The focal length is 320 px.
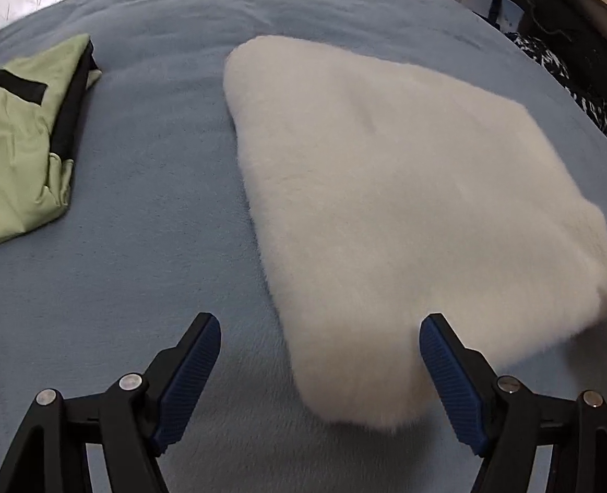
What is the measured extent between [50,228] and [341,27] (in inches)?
18.22

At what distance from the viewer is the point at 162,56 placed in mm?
349

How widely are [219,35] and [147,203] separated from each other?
1.009ft

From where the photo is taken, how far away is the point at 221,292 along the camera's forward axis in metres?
0.199

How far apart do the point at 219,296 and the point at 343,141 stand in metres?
0.126

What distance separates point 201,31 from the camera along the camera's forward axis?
383 millimetres

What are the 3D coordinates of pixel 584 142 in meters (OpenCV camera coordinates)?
(0.442, -0.163, 0.347)

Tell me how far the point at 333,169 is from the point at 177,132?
164 mm

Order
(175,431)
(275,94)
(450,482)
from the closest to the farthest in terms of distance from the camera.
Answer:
(175,431) → (450,482) → (275,94)

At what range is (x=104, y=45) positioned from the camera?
367mm

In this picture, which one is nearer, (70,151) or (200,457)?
(200,457)

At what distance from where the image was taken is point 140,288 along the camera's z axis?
0.632ft

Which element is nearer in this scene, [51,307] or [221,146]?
[51,307]

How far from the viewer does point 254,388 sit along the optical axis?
17.1 centimetres

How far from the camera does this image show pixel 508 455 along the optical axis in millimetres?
48

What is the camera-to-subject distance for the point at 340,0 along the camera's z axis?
1.548 ft

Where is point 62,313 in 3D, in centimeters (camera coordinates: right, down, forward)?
(-16.5, 4.7, 17.4)

